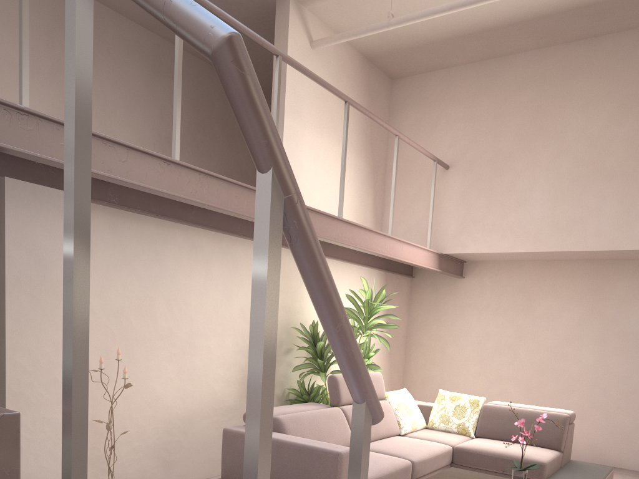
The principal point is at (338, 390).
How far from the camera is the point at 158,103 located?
6.05m

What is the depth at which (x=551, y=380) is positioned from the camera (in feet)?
21.4

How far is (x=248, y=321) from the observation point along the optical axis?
4959 millimetres

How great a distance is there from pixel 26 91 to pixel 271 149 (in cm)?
243

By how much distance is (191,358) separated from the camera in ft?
14.7

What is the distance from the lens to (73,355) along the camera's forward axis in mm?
950

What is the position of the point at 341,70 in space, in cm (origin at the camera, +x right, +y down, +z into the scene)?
(3, -330, 582)

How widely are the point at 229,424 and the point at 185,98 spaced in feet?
12.8

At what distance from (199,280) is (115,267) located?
0.76 metres

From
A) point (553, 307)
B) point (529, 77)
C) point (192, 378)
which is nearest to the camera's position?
point (192, 378)

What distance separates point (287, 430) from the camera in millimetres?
3908

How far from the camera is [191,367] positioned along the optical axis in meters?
4.48

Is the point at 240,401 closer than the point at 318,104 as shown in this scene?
Yes

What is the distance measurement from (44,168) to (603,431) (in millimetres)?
5765

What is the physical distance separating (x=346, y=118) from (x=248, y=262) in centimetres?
143

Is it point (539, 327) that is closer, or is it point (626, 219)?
point (626, 219)

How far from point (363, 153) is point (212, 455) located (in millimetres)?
3802

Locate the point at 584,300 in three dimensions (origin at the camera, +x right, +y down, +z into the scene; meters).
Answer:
(2.72, -0.99, 6.27)

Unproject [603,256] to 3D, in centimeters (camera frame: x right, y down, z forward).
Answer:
(276, -140, 591)

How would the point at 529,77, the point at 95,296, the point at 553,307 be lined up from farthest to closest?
the point at 553,307 → the point at 529,77 → the point at 95,296

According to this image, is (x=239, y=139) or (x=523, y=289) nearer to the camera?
(x=523, y=289)

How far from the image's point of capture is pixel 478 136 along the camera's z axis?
6.13 m

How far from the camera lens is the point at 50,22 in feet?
16.5
